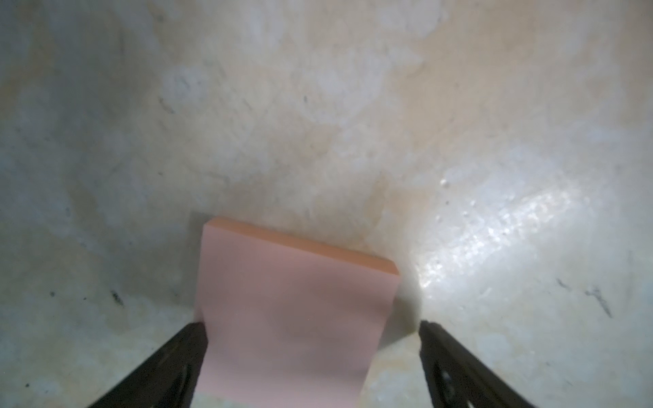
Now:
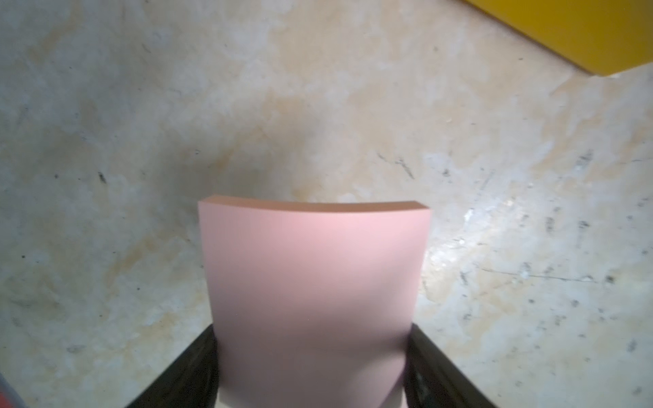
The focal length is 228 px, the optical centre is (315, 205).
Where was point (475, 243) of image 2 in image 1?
out of view
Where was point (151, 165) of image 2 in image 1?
[187, 284]
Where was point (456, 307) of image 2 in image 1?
out of view
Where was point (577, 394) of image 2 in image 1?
out of view
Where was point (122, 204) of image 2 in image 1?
[149, 333]
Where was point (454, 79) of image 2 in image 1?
out of view
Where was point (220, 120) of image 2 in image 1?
[294, 223]
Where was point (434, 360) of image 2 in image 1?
on the gripper
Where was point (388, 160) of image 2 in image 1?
[574, 290]
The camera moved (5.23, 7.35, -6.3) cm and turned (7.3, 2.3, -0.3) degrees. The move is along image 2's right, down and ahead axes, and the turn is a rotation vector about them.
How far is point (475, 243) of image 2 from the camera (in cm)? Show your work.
In image 1: out of view, so can't triangulate
Depth by eye ≈ 16.0 cm
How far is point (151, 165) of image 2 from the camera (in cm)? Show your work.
In image 1: (187, 284)
Lens distortion: small
With the camera's turn undone = (187, 284) rotated by (-7.3, -2.3, 0.3) degrees = (167, 320)
Parallax in y = 320 − 165 = 155 px
Pixels from centre = 320 − 205 = 115 px
Depth = (focal length × move down − pixels from centre × move ahead) / parallax = (228 × 7.35 − 115 × (-6.3)) / 155 = (1675.8 − (-724.5)) / 155 = 2400.3 / 155 = 15.5 cm
